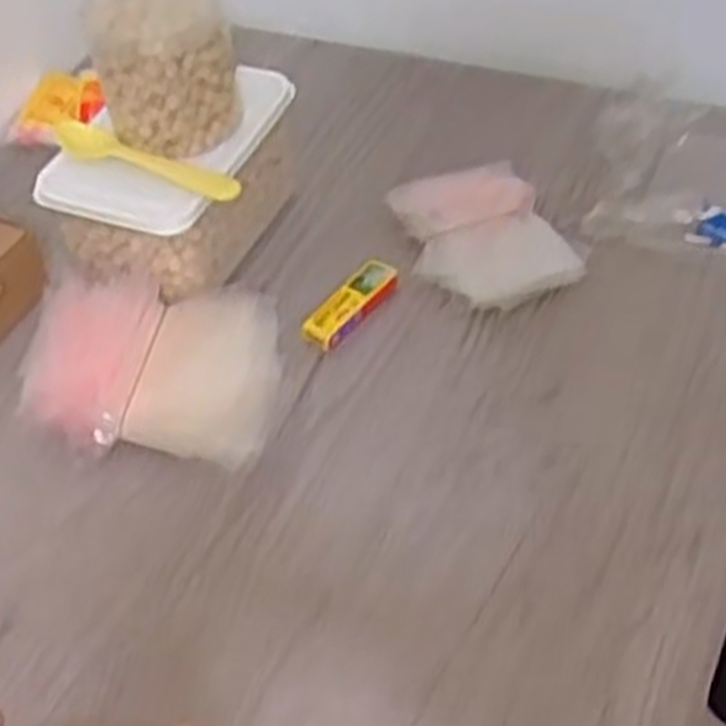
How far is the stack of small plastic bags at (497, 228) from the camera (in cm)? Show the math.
Endpoints: (450, 172), (511, 309)
Actual size ≈ 11.2 cm
Size in pixels = √((511 − 450)² + (309 − 172)²) = 150 px
Focal length ≈ 1120 px
Distance = focal length × actual size / size in pixels = 1120 × 11.2 / 150 = 83.6 cm
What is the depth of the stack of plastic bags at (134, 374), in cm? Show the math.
Endpoints: (21, 374), (282, 374)
Actual size ≈ 17.5 cm
Size in pixels = 282 − 21 = 261 px
Distance = focal length × actual size / size in pixels = 1120 × 17.5 / 261 = 75.1 cm
